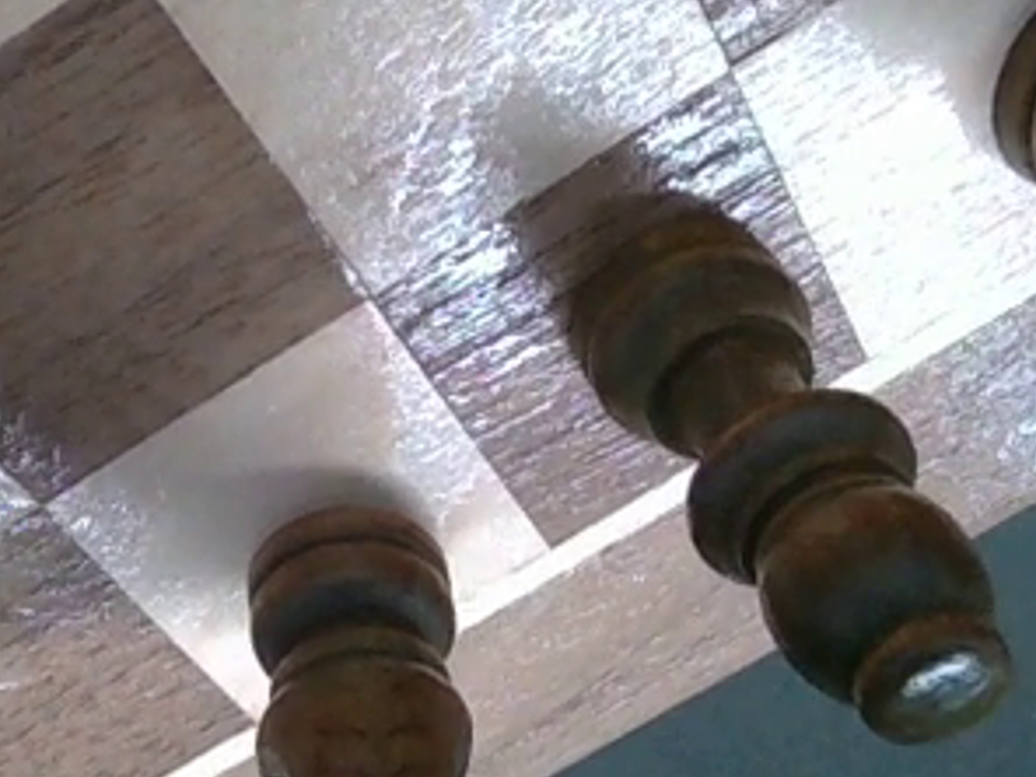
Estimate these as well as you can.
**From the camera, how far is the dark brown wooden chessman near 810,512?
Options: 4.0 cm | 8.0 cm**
8.0 cm

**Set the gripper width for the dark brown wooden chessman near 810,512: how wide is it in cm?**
1.4 cm

